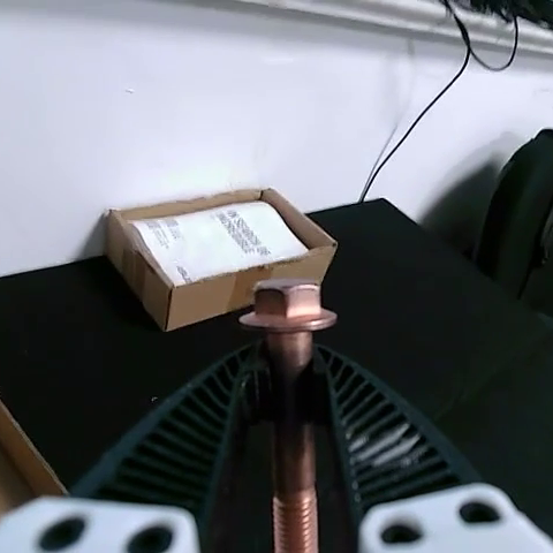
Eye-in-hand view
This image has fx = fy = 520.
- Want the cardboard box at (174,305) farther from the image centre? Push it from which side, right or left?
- right
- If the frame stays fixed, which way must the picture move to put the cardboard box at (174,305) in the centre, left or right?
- right
